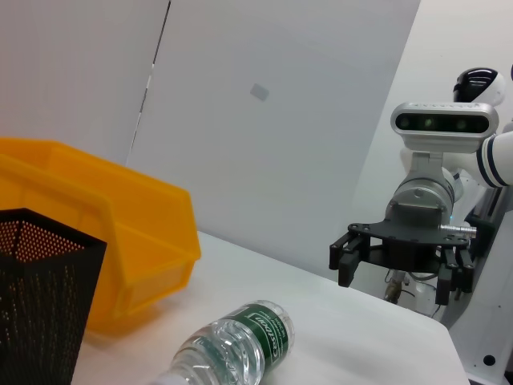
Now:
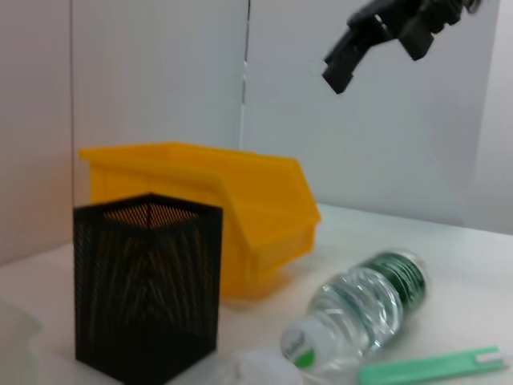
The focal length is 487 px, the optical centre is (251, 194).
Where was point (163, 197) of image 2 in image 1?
[40, 218]
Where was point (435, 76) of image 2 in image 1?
[327, 135]
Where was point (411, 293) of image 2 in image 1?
[274, 350]
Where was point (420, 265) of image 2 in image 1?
[285, 321]
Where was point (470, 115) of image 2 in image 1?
[350, 177]
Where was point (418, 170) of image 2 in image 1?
[297, 218]
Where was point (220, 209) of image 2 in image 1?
[104, 244]
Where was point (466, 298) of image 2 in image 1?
[320, 354]
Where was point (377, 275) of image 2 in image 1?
[245, 329]
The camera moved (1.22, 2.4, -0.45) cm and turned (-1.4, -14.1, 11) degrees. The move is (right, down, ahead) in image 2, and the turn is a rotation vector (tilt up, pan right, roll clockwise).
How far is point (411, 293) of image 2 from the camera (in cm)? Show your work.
Match in image 1: (274, 350)
Lens distortion: small
With the camera's turn undone = (274, 350) rotated by (1.4, 14.1, -11) degrees = (427, 325)
Disparity in y = 325 - 293 = 32 px
Pixels from centre = 325 - 194 = 131 px
Depth = (focal length * move down - pixels from centre * move ahead) / disparity = (487 * 2.4 - 131 * (-0.45)) / 32 = (1168.8 - (-58.95)) / 32 = 1227.75 / 32 = 38.4 cm
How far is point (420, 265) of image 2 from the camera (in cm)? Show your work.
Match in image 1: (285, 321)
Lens distortion: small
With the camera's turn undone = (285, 321) rotated by (1.4, 14.1, -11) degrees = (433, 294)
Disparity in y = 294 - 265 = 29 px
Pixels from centre = 294 - 194 = 100 px
Depth = (focal length * move down - pixels from centre * move ahead) / disparity = (487 * 2.4 - 100 * (-0.45)) / 29 = (1168.8 - (-45)) / 29 = 1213.8 / 29 = 41.9 cm
